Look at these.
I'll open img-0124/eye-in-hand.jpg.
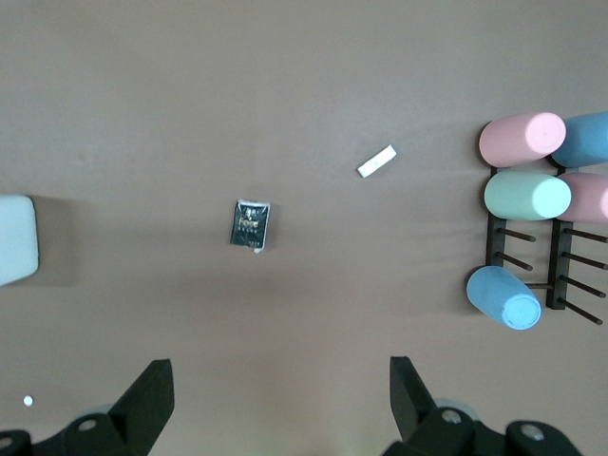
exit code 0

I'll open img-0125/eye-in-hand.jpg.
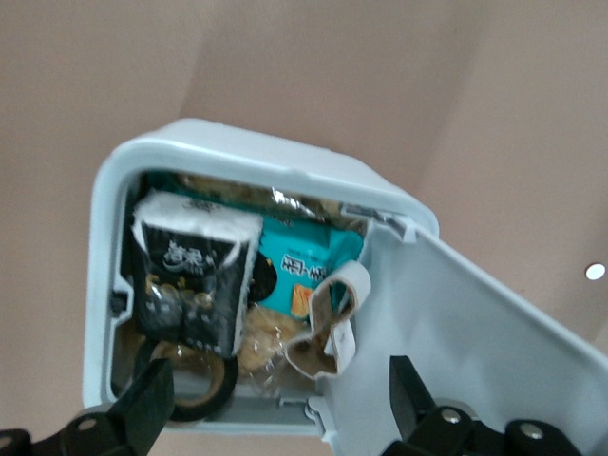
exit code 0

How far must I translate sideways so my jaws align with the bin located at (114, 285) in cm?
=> left by 7.3
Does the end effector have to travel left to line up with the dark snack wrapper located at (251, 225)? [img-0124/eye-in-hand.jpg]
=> yep
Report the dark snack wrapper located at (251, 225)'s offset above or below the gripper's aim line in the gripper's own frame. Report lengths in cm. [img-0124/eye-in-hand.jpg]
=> up by 1.5
